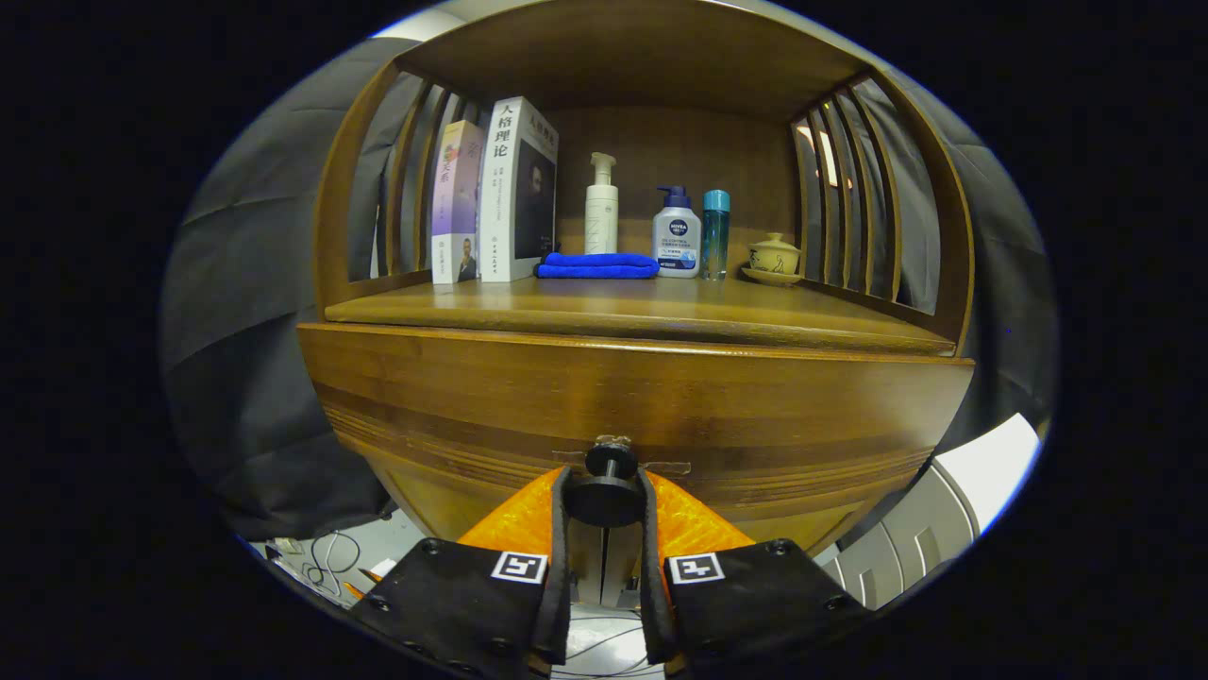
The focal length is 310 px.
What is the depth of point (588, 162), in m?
0.42
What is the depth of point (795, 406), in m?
0.14
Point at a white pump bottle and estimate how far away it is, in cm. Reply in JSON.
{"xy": [601, 206], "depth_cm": 35.2}
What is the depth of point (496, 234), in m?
0.28
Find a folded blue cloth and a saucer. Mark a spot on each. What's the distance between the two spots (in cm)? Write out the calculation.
Folded blue cloth: pixel (597, 265), depth ≈ 32.8 cm
Saucer: pixel (770, 278), depth ≈ 36.3 cm
Gap in the image plane ≈ 22.7 cm
Depth gap = 36.3 − 32.8 = 3.5 cm
Straight-line distance = √(gap in the image plane² + depth gap²) = √(22.7² + 3.5²) = 23.0 cm
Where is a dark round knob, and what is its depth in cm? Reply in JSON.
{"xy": [605, 499], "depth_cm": 11.7}
